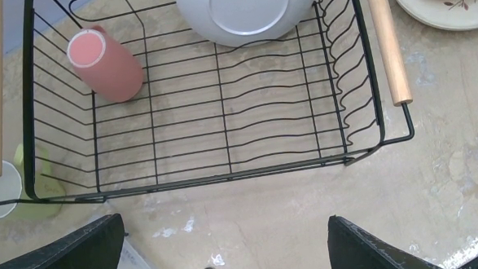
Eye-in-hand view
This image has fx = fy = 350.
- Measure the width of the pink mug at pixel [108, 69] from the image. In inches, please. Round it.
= 3
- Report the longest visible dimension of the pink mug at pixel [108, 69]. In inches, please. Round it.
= 5
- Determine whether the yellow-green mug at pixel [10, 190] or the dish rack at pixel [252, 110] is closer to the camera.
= yellow-green mug
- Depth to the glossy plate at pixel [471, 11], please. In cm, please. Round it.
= 51
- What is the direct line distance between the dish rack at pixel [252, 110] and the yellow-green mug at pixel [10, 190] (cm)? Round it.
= 36
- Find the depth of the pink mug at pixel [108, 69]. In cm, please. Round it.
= 49
